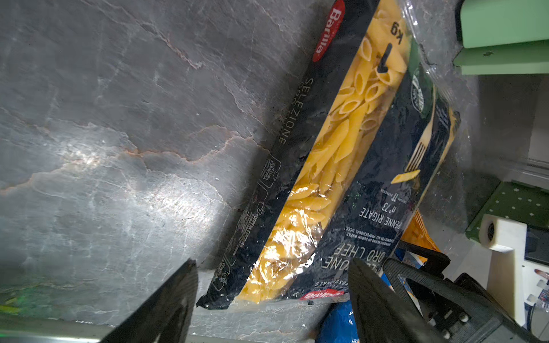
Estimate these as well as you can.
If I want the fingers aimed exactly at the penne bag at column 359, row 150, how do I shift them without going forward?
61 millimeters right, 34 millimeters up
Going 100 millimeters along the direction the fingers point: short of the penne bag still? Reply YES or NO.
NO
